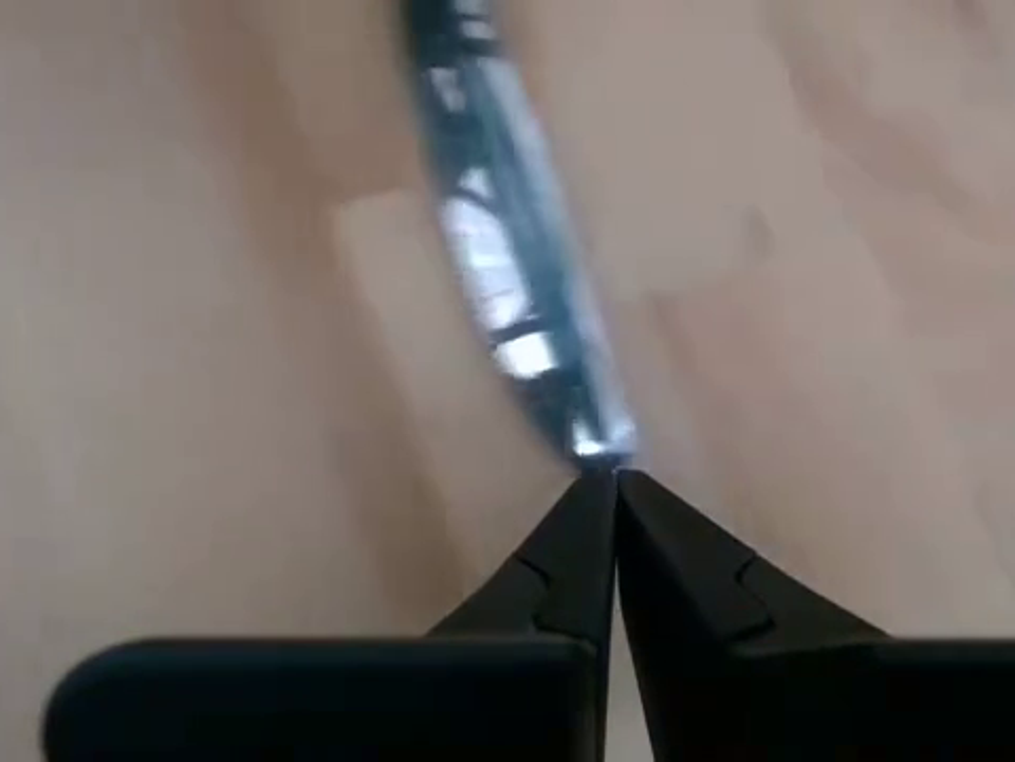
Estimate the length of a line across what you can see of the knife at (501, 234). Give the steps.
Physical size ≈ 2.2 cm
Edges: (449, 250), (564, 215)
Size in pixels = √((564 - 449)² + (250 - 215)²) = 120 px
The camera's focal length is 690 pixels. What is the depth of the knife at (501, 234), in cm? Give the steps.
Depth = focal length × physical size / size in pixels = 690 × 2.2 / 120 = 12.7 cm
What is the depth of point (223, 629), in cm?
11.0
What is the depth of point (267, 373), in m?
0.115
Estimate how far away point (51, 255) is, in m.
0.112
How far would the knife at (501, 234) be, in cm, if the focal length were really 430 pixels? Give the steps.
Depth = focal length × physical size / size in pixels = 430 × 2.2 / 120 = 7.9 cm
